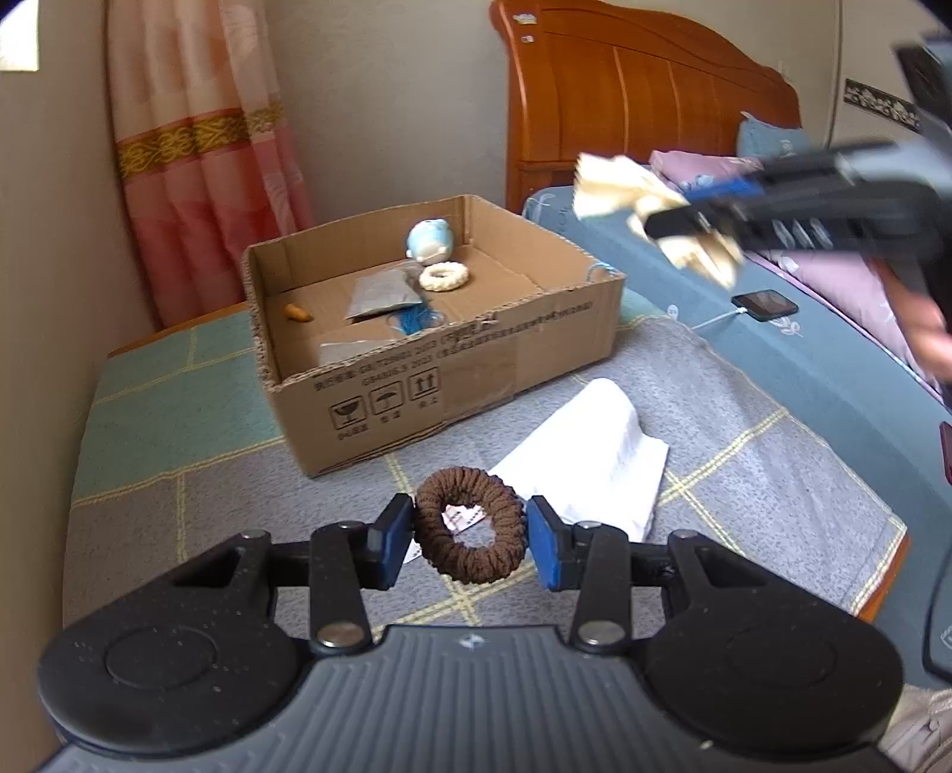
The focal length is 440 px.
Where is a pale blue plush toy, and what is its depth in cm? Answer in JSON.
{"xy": [431, 239], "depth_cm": 42.9}
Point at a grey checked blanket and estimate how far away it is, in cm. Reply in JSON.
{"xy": [761, 452], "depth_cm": 27.4}
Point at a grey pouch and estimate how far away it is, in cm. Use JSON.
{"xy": [381, 294], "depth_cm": 37.0}
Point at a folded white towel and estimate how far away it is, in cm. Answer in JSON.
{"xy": [594, 464], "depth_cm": 25.5}
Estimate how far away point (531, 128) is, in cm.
100.6
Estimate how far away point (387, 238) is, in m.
0.45
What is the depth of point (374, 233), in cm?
44.3
